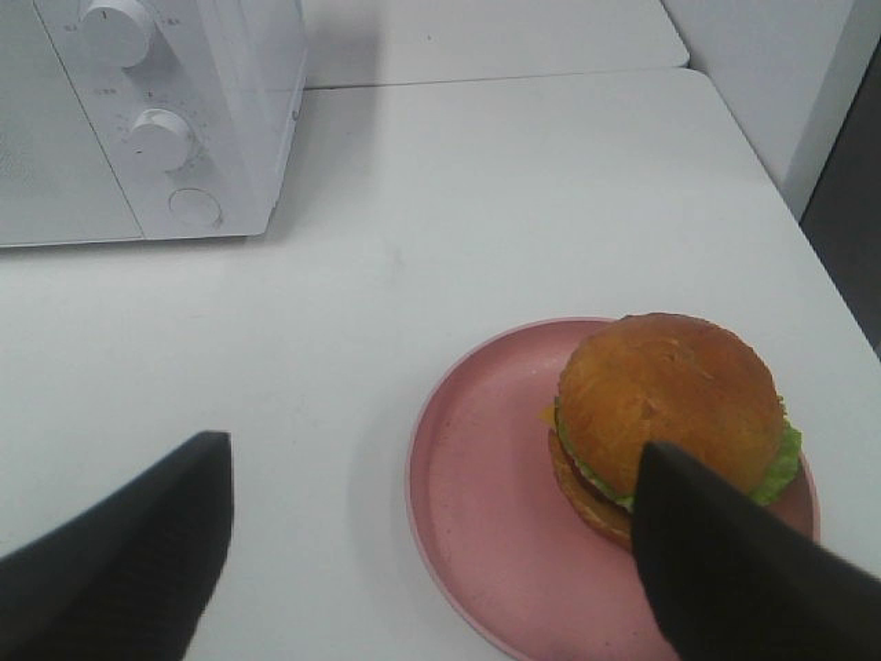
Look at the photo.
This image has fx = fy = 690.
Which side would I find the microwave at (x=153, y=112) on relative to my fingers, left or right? left
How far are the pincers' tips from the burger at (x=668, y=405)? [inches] 8.2 inches
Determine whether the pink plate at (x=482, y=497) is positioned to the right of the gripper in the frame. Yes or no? yes
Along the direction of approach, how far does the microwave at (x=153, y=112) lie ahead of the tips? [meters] 0.363 meters
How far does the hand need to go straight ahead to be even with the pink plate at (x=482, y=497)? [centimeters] 21.3 centimeters
